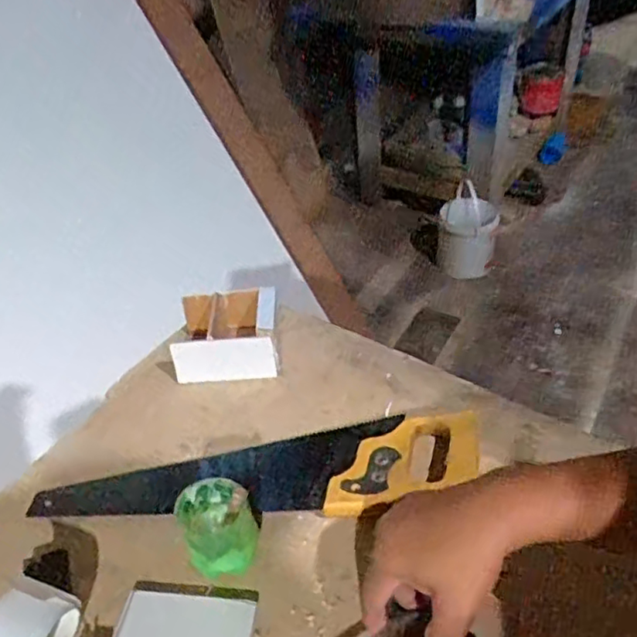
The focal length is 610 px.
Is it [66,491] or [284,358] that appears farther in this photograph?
[284,358]

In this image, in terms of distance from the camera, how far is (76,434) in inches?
23.77

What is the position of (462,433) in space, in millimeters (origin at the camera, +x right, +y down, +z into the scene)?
(137, 109, 576)

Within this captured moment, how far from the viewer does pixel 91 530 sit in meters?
0.538

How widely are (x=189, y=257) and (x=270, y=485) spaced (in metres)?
0.951

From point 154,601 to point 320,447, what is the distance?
197mm

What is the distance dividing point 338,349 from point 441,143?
31.0cm

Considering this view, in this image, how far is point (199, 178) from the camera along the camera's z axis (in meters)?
1.318

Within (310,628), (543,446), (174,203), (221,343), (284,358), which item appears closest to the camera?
(310,628)

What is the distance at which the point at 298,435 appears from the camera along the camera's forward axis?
0.615 m

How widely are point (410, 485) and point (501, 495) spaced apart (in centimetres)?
13.9

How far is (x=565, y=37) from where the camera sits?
0.236m

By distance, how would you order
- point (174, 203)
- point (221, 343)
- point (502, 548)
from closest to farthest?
point (502, 548)
point (221, 343)
point (174, 203)

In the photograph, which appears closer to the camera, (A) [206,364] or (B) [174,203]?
(A) [206,364]

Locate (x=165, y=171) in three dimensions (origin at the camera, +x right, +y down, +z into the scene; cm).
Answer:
(-32.4, -31.3, 129.1)

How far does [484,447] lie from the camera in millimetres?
568

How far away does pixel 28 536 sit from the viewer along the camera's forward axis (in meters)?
0.548

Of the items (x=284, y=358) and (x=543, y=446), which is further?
(x=284, y=358)

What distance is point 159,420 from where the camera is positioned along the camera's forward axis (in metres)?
0.629

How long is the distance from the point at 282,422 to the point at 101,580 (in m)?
0.218

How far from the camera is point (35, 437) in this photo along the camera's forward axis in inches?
37.26

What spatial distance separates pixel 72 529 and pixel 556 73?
516 mm

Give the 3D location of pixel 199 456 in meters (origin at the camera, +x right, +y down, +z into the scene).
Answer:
(-0.119, 0.138, 0.608)
